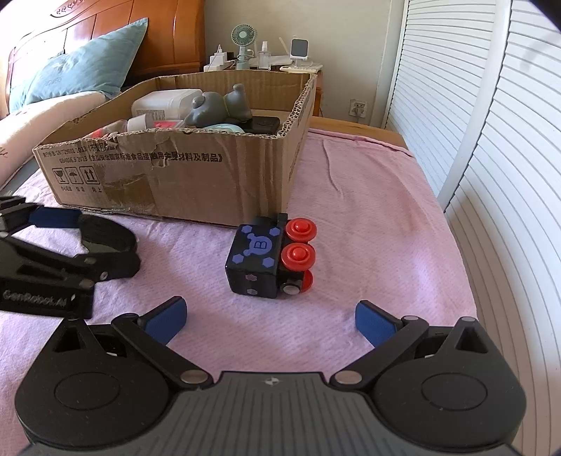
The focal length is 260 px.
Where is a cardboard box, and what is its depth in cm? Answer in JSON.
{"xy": [195, 174], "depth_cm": 15.9}
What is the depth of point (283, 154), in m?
0.143
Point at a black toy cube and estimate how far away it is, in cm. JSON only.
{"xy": [265, 262], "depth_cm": 14.1}
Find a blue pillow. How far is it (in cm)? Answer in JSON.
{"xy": [100, 65], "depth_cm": 67.3}
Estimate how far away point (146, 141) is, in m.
0.145
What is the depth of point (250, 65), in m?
0.898
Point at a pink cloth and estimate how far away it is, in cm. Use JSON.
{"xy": [384, 244], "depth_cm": 18.6}
